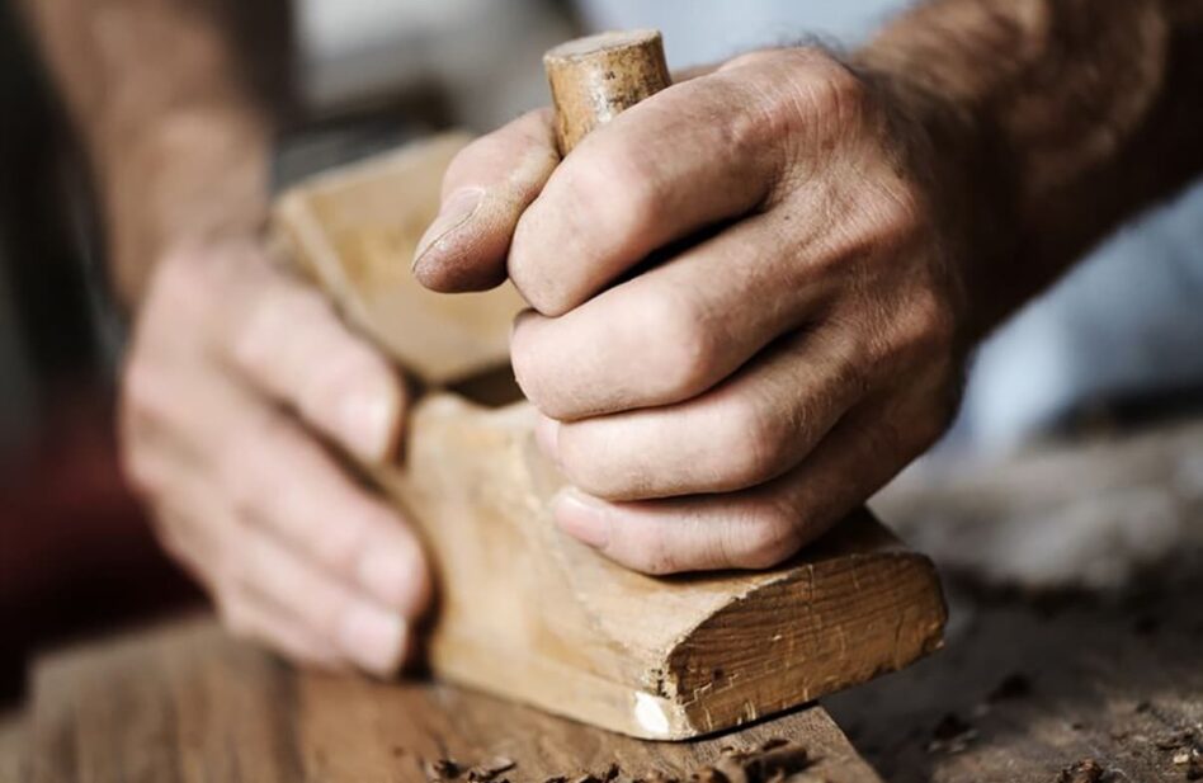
<question>Quick one: depth of the wooden hand plane? Report lengths in centimetres. No need to be exact.</question>
<answer>57</answer>
